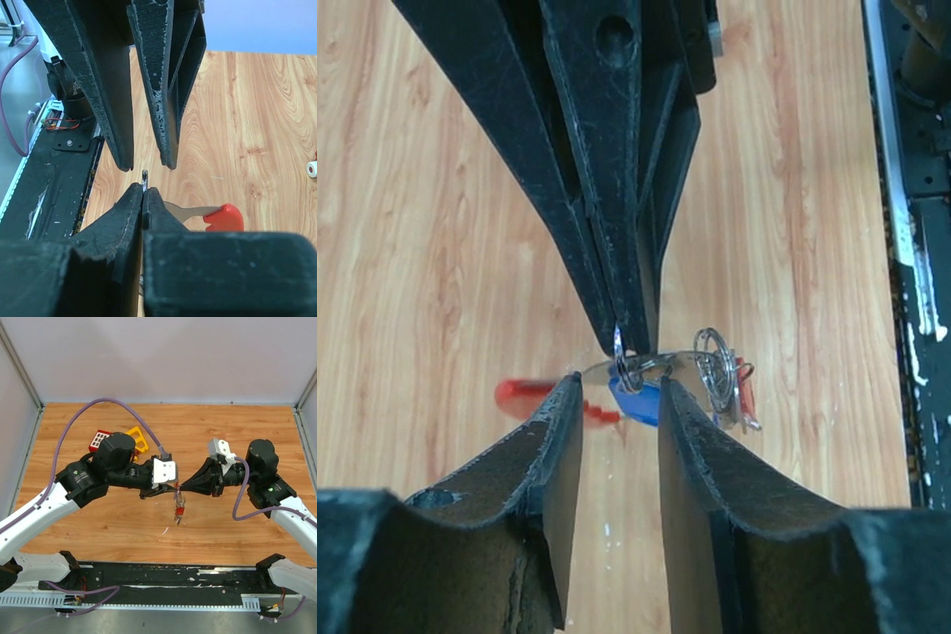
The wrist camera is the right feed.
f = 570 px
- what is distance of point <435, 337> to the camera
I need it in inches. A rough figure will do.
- 20in.
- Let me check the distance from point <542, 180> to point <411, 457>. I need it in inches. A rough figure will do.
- 16in or so.
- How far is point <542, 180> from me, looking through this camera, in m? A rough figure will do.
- That's 0.13m.
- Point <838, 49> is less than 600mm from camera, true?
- Yes.
